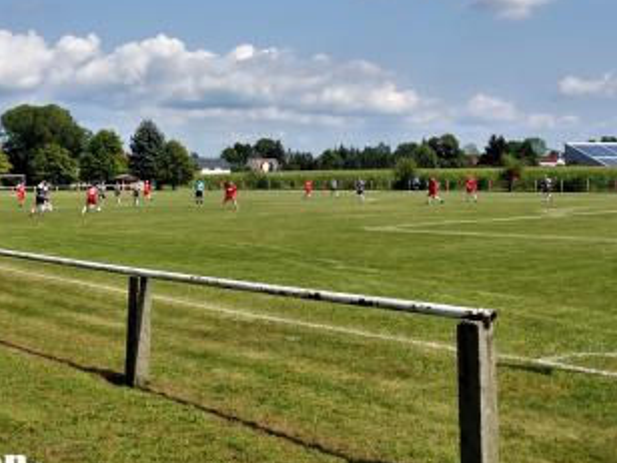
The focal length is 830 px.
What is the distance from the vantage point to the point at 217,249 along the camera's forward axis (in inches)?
887

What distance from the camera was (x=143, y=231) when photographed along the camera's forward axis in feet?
97.1

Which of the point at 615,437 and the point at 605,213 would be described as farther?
the point at 605,213

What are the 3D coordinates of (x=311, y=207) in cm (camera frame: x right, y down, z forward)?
(16, -146, 5063)

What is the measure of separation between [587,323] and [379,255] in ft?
31.8

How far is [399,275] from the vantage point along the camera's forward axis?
669 inches

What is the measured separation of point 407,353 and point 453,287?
595cm

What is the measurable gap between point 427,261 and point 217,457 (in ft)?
46.8

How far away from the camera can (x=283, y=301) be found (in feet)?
43.0

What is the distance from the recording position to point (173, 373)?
839cm

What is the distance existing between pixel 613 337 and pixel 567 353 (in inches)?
50.2

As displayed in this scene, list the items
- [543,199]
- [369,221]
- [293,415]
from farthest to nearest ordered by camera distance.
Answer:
[543,199]
[369,221]
[293,415]

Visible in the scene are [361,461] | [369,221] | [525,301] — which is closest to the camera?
[361,461]

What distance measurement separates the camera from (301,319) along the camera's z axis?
11.4 metres

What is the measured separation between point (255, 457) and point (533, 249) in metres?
17.6

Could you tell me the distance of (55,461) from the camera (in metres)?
5.59

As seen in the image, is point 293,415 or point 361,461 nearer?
point 361,461

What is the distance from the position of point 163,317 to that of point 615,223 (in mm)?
25262

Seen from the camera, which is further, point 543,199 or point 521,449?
point 543,199

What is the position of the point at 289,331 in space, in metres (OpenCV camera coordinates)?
(-0.25, 1.26, 10.58)

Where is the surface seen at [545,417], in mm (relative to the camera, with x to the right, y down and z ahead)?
(1998, 1568, 7288)

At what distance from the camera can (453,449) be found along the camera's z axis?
633 cm

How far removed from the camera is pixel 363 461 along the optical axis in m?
5.97
